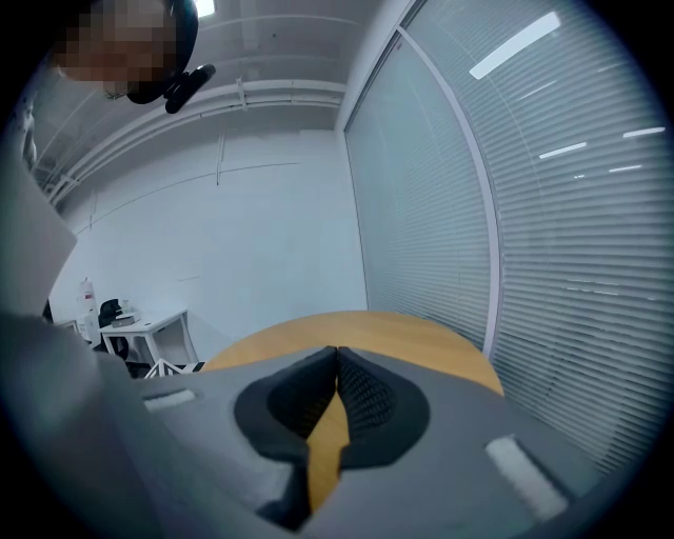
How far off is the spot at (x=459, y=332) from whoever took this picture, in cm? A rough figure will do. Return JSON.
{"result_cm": 55}
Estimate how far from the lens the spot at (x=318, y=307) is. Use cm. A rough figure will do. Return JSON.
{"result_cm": 162}
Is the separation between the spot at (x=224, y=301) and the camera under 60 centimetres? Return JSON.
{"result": false}
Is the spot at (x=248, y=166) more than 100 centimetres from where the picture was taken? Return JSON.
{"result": true}
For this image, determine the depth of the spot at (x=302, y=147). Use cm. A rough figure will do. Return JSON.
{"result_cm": 153}
